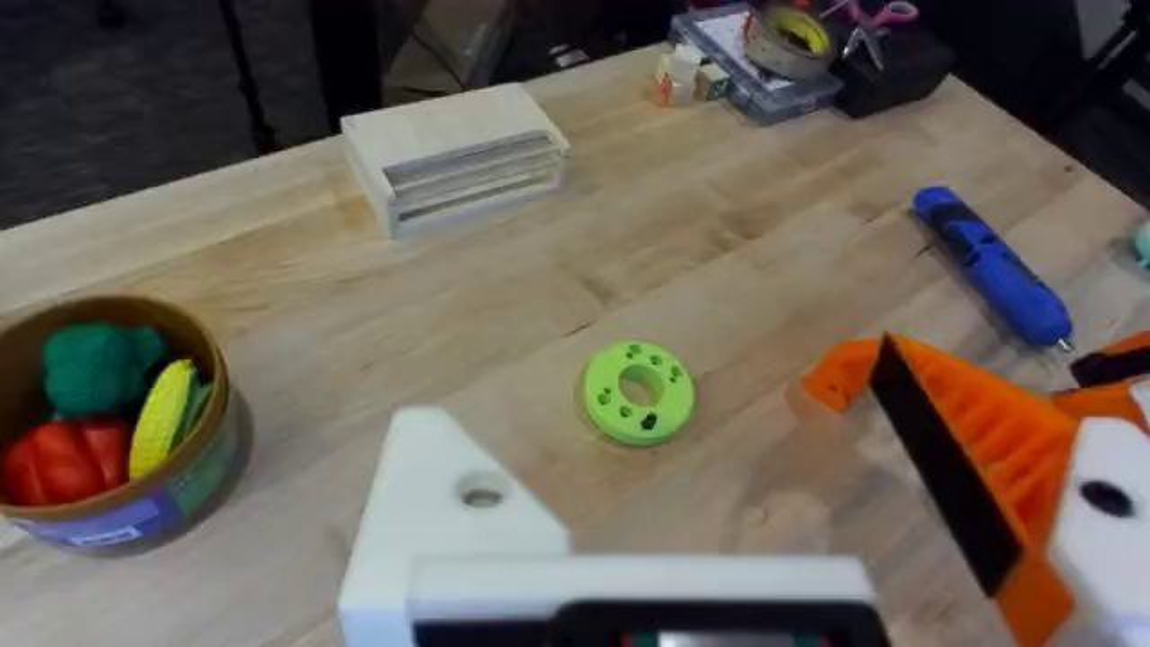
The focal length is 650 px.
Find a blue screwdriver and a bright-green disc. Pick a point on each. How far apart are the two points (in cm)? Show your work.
Blue screwdriver: pixel (1016, 293), depth ≈ 62.9 cm
Bright-green disc: pixel (640, 423), depth ≈ 50.1 cm
Gap in the image plane ≈ 39.0 cm
Depth gap = 62.9 − 50.1 = 12.8 cm
Total distance = √(gap in the image plane² + depth gap²) = √(39.0² + 12.8²) = 41.0 cm
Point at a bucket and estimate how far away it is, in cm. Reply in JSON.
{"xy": [121, 522], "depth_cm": 36.1}
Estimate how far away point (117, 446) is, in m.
0.395
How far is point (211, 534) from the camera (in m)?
0.423
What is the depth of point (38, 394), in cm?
40.7
